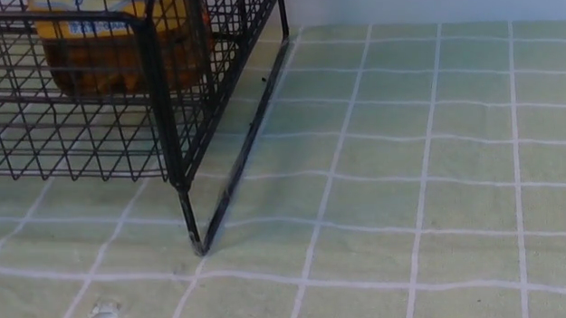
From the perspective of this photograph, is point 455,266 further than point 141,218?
No

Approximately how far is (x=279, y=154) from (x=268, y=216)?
0.189 feet

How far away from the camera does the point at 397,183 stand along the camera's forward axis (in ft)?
1.428

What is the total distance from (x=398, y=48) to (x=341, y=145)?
0.417 ft

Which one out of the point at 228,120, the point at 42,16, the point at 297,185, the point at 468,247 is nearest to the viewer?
the point at 42,16

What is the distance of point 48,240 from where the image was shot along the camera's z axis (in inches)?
16.86

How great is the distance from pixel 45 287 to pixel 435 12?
338 mm

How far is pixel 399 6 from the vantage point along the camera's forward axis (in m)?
0.596

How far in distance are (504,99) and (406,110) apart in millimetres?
62

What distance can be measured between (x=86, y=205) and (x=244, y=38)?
0.434 ft

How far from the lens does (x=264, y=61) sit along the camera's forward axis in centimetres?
57.3

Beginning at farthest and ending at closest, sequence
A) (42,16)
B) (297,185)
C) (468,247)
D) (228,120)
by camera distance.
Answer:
(228,120) > (297,185) > (468,247) > (42,16)

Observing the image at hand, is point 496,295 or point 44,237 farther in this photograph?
point 44,237

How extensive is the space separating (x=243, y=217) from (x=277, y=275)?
0.050 metres

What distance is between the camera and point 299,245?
0.400m

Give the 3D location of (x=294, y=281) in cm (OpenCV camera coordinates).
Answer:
(0.5, 5.6, 38.0)

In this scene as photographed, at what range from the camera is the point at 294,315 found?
1.180 ft

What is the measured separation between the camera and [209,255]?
40.3 centimetres

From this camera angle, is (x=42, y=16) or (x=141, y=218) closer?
(x=42, y=16)

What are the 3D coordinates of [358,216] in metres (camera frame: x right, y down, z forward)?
(0.038, 0.029, 0.414)

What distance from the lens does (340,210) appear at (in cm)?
42.1

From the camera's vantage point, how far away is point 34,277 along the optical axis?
0.405 metres

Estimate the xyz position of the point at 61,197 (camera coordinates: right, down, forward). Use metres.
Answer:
(-0.116, 0.021, 0.459)
